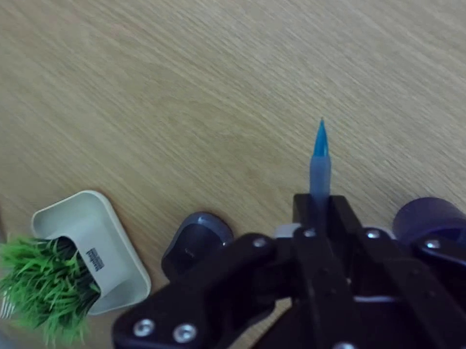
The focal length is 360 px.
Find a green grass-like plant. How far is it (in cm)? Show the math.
Pixel: (48, 285)
Edge pixels: (15, 306), (86, 267)
Apparent span = sqrt((86 - 15)**2 + (306 - 267)**2) = 81 px
Physical span ~ 8.2 cm
Depth = focal length * physical span / apparent span = 360 * 8.2 / 81 = 36.4 cm
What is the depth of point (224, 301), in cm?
9.9
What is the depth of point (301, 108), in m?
0.30
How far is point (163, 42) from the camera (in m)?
0.32
